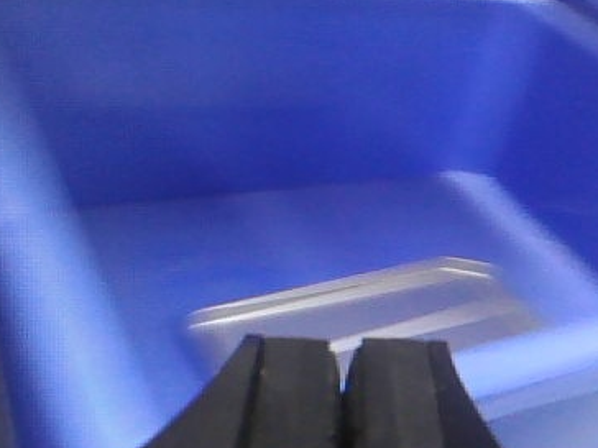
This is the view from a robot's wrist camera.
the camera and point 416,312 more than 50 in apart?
nope
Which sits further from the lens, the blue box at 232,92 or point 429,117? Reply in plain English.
It's point 429,117.
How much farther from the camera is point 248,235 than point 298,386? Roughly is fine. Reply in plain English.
Depth difference is 19 in.
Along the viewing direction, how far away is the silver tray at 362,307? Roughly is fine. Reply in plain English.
Depth: 21 in.
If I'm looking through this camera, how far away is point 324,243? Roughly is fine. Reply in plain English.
23 in or so.
